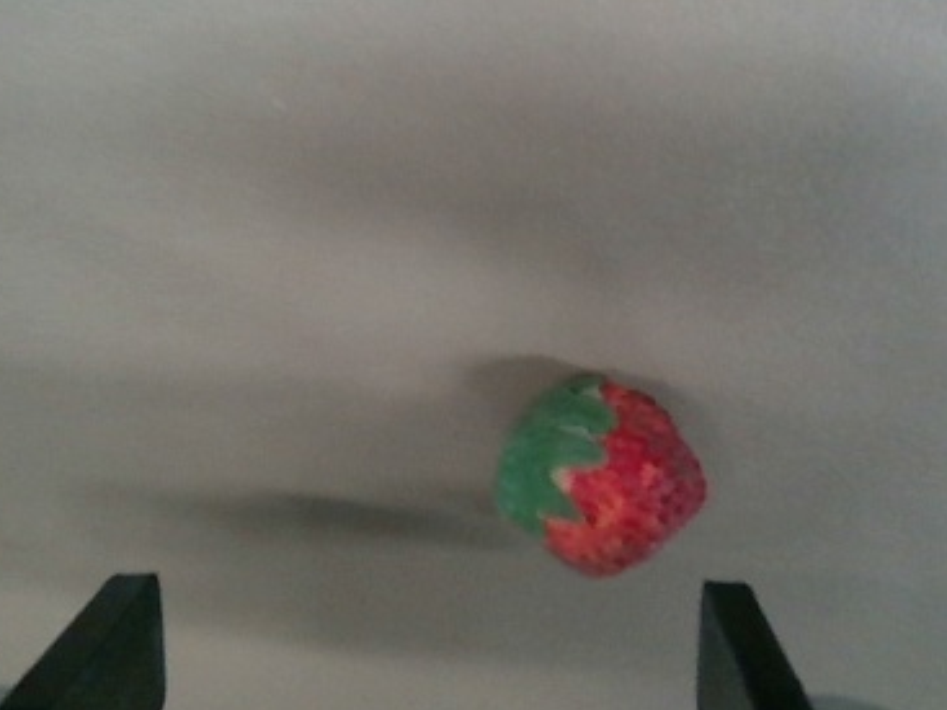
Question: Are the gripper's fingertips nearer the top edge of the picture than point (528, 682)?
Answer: yes

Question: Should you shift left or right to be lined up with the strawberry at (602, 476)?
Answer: right

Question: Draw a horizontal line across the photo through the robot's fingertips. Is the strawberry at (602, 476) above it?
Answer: yes

